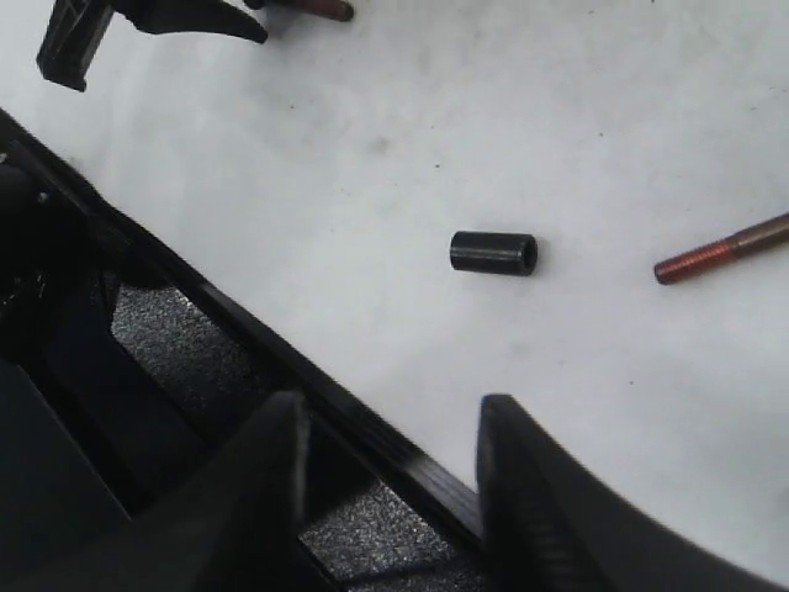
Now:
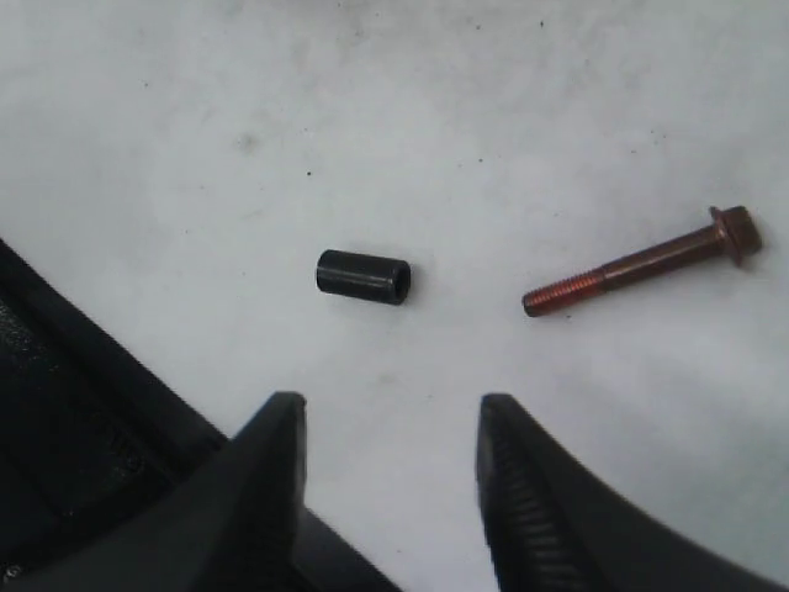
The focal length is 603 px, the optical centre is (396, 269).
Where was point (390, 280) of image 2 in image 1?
[518, 254]
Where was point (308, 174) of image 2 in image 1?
[437, 166]
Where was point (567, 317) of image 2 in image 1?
[697, 276]
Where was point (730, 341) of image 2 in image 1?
out of view
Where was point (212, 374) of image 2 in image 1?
[358, 353]
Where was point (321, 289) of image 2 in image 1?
[454, 266]
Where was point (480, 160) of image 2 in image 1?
[600, 136]
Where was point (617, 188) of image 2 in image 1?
[740, 146]
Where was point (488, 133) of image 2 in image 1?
[607, 109]
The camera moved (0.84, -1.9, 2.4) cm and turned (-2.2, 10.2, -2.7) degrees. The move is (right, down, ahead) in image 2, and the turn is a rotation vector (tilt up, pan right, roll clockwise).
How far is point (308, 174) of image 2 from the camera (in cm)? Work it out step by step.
Match in image 1: (437, 166)
Lens distortion: small
Without the rotation = (437, 166) rotated by (2.2, -10.2, 2.7) degrees = (335, 141)
Disparity in y = 141 - 174 = -33 px
Pixels from centre = 141 - 269 = -128 px
Depth = (focal length * move down - pixels from centre * move ahead) / disparity = (603 * (-1.9) - (-128) * 2.4) / (-33) = (-1145.7 - (-307.2)) / (-33) = -838.5 / (-33) = 25.4 cm
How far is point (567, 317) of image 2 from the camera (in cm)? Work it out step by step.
Match in image 1: (697, 276)
Lens distortion: small
Without the rotation = (697, 276) rotated by (2.2, -10.2, 2.7) degrees = (573, 264)
Disparity in y = 264 - 317 = -53 px
Pixels from centre = 264 - 269 = -5 px
Depth = (focal length * move down - pixels from centre * move ahead) / disparity = (603 * (-1.9) - (-5) * 2.4) / (-53) = (-1145.7 - (-12)) / (-53) = -1133.7 / (-53) = 21.4 cm
